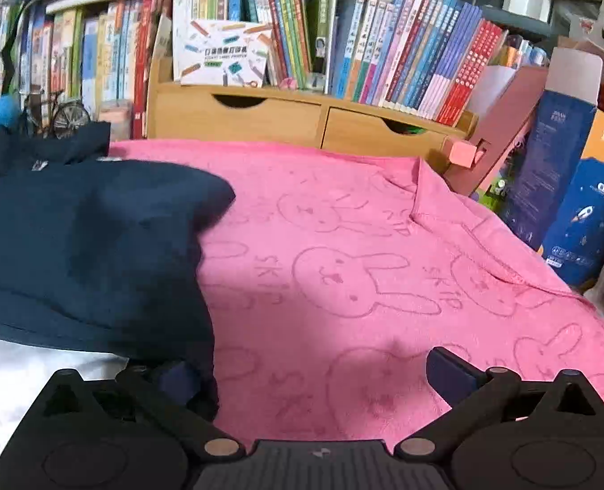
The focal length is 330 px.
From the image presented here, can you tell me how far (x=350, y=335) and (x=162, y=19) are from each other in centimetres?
46.1

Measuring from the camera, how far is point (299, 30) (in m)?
0.43

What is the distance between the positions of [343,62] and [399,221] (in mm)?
262

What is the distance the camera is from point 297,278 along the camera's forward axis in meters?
0.23

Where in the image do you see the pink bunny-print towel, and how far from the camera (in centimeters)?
(360, 248), 27.4 centimeters

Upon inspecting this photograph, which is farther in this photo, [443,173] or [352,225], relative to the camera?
[443,173]

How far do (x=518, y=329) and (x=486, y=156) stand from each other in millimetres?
259

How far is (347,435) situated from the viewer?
13.3 cm

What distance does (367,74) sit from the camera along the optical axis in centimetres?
43.0

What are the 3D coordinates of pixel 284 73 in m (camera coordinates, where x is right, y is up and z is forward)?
(-0.029, 0.259, 0.461)

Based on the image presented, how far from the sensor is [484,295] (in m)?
0.24

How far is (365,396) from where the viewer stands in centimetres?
15.3

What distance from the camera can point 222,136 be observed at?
42.9 centimetres

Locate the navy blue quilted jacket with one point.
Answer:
(83, 248)

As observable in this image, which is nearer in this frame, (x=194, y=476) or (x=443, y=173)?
(x=194, y=476)

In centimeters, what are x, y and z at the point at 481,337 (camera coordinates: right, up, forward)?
(12.3, -6.2, 20.0)

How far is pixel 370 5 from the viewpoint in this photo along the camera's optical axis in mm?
373

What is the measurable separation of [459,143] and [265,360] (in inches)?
14.71

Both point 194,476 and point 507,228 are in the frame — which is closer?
point 194,476
